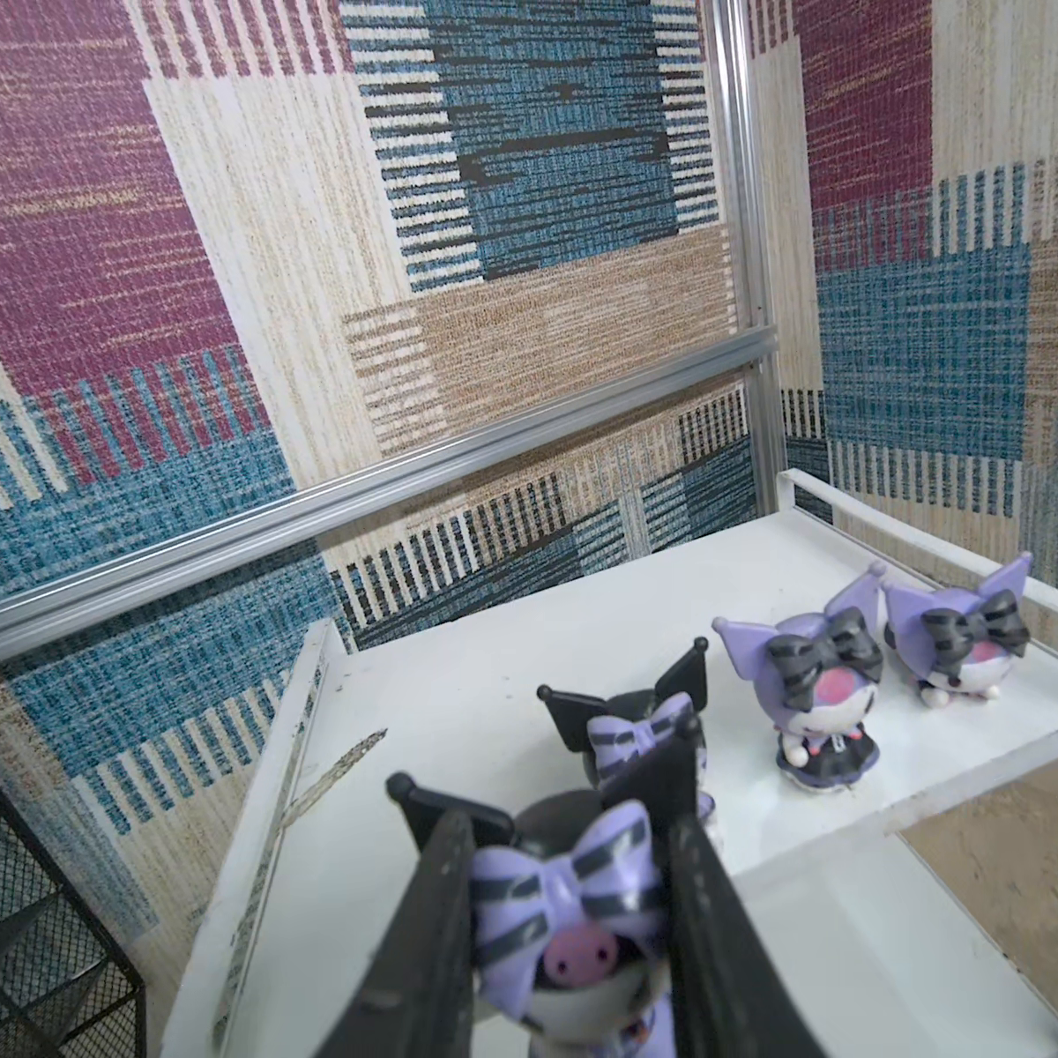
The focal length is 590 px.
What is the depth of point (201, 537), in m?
0.420
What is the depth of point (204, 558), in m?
0.425
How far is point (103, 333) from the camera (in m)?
0.400
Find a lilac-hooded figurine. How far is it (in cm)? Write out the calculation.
Location: (955, 629)
Endpoints: (956, 588), (982, 699)
Apparent span = √((982 − 956)² + (699 − 588)²) = 114 px
Physical span ≈ 3.6 cm
Distance from the camera = focal length × physical span / apparent span = 590 × 3.6 / 114 = 18.6 cm
